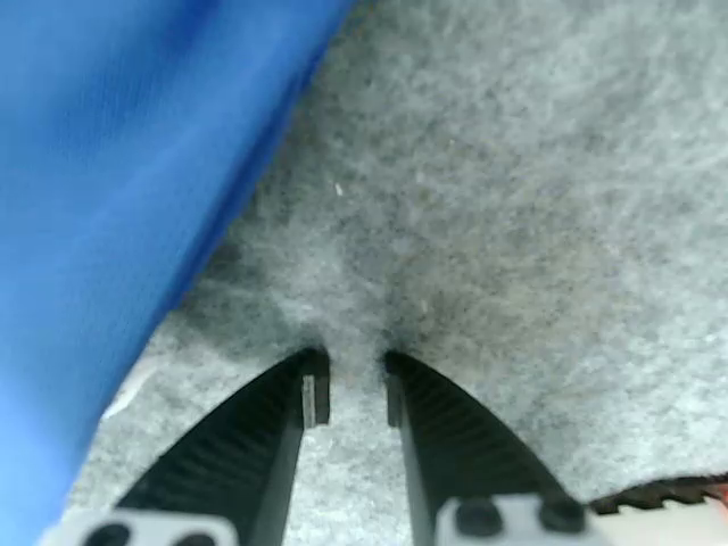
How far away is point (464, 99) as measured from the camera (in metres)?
0.107

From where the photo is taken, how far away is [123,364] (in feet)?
0.402

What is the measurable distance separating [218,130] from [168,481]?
0.064 metres

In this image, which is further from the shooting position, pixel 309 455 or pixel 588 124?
pixel 309 455

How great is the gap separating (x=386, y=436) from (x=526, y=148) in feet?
0.310

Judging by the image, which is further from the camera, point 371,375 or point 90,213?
point 371,375

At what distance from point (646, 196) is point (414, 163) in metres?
0.055

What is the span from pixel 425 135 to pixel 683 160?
59 mm

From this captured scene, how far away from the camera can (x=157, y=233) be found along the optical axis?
106 mm

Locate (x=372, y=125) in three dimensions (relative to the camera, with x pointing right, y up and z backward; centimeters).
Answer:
(0.4, 3.0, -10.9)

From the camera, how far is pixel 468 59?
0.102 metres

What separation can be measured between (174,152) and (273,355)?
0.064 metres

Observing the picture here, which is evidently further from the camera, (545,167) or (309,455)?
(309,455)

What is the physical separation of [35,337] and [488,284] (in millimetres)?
106

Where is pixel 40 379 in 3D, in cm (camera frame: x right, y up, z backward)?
(-7.1, -2.5, -11.9)

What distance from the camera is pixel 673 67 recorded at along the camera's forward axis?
0.345 feet

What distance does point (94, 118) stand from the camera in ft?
0.323

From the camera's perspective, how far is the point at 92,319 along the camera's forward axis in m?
0.113

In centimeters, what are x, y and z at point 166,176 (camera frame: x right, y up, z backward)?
(-3.7, 1.8, -10.4)

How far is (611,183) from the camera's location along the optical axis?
0.119 m

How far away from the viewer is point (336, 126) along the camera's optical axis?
10.9 centimetres
